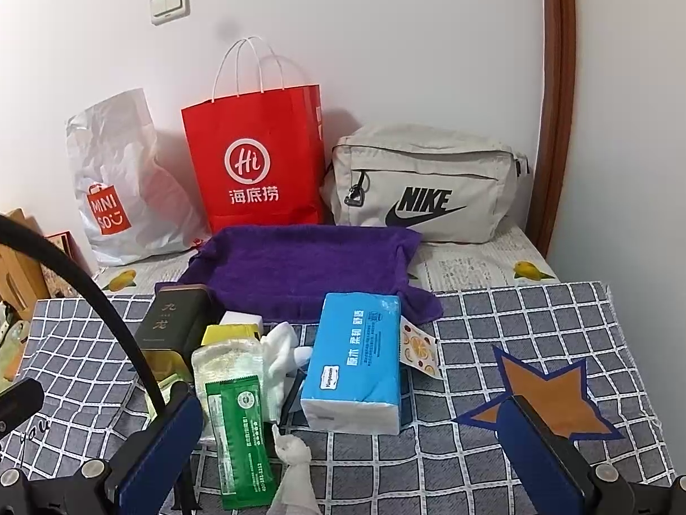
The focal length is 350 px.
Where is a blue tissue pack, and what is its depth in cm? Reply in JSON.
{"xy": [357, 357], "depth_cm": 32.6}
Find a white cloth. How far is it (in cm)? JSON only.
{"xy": [282, 353], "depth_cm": 34.1}
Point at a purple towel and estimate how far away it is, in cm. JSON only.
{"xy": [309, 263], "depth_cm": 56.1}
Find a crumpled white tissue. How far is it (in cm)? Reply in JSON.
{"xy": [292, 482], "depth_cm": 26.7}
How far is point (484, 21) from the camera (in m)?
0.496
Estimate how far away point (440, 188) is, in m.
0.559
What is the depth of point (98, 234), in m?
0.546
